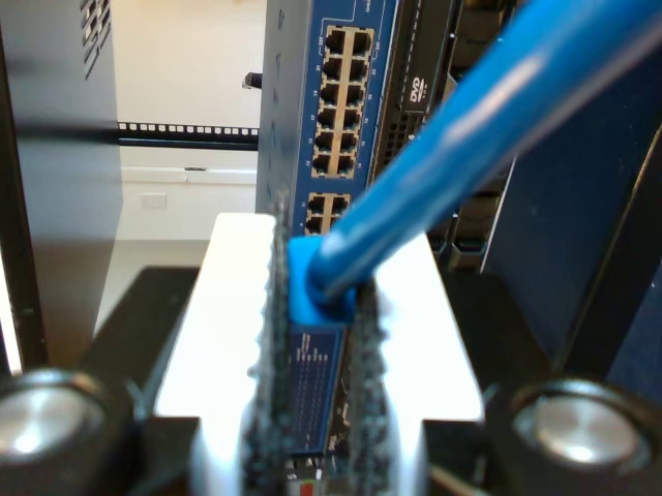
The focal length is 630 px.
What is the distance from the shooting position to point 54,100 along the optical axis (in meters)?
0.41

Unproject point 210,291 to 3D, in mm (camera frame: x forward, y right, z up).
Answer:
(88, -18, -6)

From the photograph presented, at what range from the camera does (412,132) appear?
0.35 meters

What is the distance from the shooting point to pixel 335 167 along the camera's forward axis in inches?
14.40

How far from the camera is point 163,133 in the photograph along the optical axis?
3.769 ft

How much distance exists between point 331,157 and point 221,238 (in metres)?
0.27

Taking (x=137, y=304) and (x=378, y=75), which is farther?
(x=378, y=75)

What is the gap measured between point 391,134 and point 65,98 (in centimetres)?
24.4

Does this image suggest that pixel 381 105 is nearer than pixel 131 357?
No

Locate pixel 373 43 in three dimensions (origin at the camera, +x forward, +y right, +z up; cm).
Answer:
(32.6, 1.8, 10.4)

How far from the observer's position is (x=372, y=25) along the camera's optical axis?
1.055 ft

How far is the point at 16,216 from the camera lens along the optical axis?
34.8 cm

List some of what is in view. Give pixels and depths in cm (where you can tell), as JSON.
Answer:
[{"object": "blue network switch", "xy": [336, 124], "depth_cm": 35.2}, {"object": "cable", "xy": [465, 134]}]

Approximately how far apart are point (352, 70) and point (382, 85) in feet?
0.06

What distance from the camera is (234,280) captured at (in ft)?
0.30

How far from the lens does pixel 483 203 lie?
0.36 meters

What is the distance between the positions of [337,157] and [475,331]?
0.29 metres

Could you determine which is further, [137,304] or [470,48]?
[470,48]
